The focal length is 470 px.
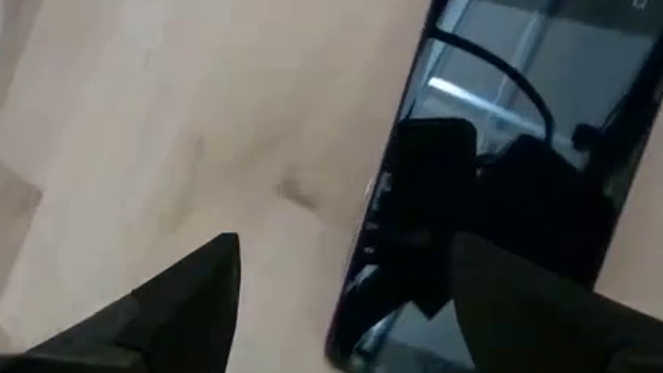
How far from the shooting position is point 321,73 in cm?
16.7

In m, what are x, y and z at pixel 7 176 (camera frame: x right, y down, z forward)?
(-0.138, -0.004, 0.192)

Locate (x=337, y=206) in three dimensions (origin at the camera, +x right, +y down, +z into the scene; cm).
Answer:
(0.2, 0.7, 16.9)

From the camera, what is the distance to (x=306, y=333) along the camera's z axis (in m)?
0.174

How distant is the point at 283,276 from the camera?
0.174 m

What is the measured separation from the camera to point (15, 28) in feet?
0.614

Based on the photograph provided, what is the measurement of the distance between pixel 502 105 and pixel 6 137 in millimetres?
196

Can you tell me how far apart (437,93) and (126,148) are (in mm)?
120

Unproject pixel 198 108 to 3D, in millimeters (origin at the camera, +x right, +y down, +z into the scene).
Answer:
(-51, -30, 176)

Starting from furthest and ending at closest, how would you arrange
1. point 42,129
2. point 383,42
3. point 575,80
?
1. point 42,129
2. point 383,42
3. point 575,80

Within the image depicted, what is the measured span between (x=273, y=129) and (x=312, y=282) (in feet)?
0.188

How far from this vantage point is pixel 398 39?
162 millimetres

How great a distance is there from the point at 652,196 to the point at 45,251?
0.739 ft

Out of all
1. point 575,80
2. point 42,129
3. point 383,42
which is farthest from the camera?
point 42,129

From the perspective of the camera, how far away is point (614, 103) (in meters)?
0.141

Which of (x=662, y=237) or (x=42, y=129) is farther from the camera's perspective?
(x=42, y=129)

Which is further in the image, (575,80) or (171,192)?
(171,192)

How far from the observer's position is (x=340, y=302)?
0.164 meters

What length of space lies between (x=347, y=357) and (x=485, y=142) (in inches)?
3.36

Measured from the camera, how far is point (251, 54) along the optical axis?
171 mm

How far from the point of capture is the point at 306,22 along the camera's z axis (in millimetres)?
167

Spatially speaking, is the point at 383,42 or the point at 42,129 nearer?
the point at 383,42
